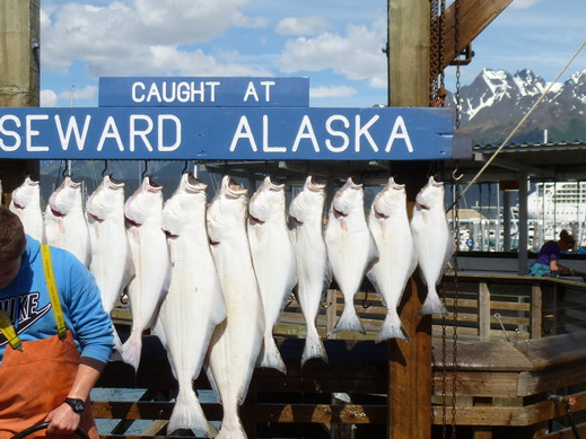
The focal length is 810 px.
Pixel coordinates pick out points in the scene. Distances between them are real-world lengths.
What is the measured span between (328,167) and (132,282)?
8648 mm

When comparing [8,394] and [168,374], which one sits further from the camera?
[168,374]

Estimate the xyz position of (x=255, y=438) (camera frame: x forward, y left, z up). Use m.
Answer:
(4.03, 0.19, -1.09)

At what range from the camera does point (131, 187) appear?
4145mm

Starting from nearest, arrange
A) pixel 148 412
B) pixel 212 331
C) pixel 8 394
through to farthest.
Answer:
1. pixel 8 394
2. pixel 212 331
3. pixel 148 412

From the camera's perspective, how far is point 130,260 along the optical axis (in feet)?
11.7

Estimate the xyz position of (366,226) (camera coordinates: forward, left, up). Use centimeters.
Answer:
(364, -33, -3)

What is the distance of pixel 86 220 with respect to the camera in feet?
11.9

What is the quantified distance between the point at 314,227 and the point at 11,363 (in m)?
1.41

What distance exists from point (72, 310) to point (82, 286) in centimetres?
10

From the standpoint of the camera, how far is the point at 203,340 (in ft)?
11.5

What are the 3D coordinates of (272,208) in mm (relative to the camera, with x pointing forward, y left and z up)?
(3569, 90, 50)

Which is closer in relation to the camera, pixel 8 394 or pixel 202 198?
pixel 8 394

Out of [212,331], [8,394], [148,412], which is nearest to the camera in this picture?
[8,394]

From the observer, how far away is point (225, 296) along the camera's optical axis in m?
3.56

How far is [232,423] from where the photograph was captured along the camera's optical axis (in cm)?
340

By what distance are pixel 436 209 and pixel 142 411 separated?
182cm

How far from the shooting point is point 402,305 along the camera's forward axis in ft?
12.7

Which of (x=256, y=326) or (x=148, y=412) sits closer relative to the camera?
(x=256, y=326)

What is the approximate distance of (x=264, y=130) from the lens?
375 centimetres

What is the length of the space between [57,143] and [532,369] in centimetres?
250

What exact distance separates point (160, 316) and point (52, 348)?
653 mm

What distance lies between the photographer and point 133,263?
3574 millimetres
